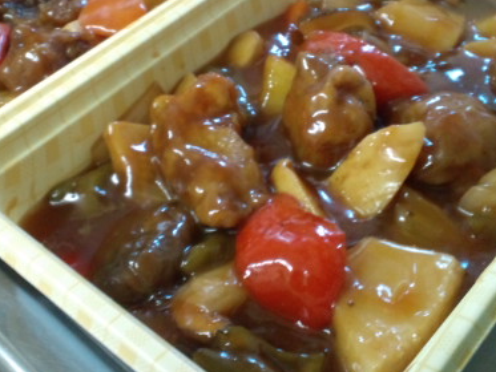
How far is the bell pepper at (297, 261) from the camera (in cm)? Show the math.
Edge pixels: (291, 196), (291, 320)
Real size ≈ 3.0 cm
Size in pixels = 320 - 196 = 124 px
Focal length ≈ 690 px
Depth = focal length * real size / size in pixels = 690 * 3.0 / 124 = 16.7 cm
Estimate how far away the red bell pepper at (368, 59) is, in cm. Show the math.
Edge pixels: (317, 31), (409, 98)
Real size ≈ 3.7 cm
Size in pixels = sqrt((409 - 317)^2 + (98 - 31)^2) = 114 px
Depth = focal length * real size / size in pixels = 690 * 3.7 / 114 = 22.4 cm
